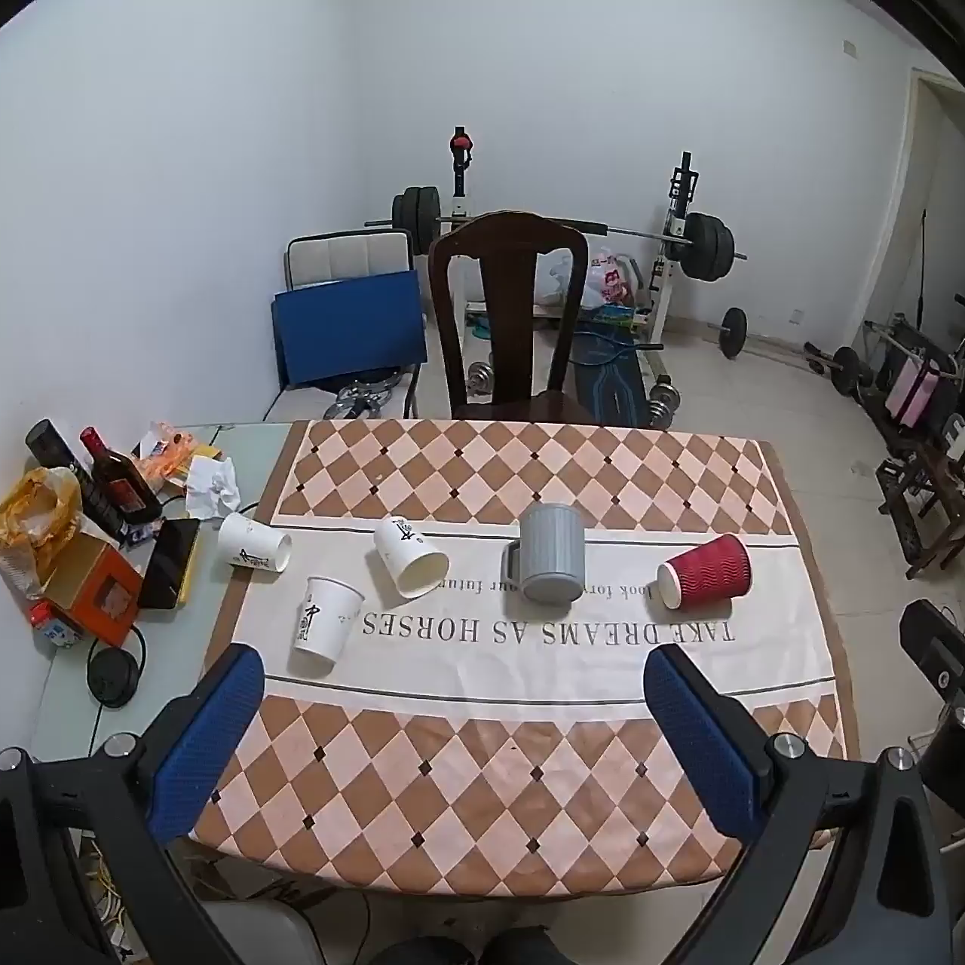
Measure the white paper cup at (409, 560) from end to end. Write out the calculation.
Real span ≈ 10.6 cm
Edge pixels: (376, 527), (435, 587)
Span in pixels = √((435 - 376)² + (587 - 527)²) = 84 px
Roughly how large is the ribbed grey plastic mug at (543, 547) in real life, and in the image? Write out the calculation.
Real span ≈ 12.1 cm
Edge pixels: (543, 503), (543, 602)
Span in pixels = 602 - 503 = 99 px
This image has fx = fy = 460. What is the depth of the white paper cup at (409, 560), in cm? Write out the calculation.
Distance from the camera = focal length × real span / span in pixels = 460 × 10.6 / 84 = 58.0 cm
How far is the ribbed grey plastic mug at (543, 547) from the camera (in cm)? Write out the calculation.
Distance from the camera = focal length × real span / span in pixels = 460 × 12.1 / 99 = 56.2 cm
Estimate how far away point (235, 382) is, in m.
1.081
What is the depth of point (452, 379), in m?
1.248
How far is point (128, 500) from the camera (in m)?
0.619
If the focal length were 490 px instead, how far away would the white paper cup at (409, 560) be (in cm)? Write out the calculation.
Distance from the camera = focal length × real span / span in pixels = 490 × 10.6 / 84 = 61.8 cm
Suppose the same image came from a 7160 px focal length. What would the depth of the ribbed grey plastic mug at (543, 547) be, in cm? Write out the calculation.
Distance from the camera = focal length × real span / span in pixels = 7160 × 12.1 / 99 = 875.1 cm
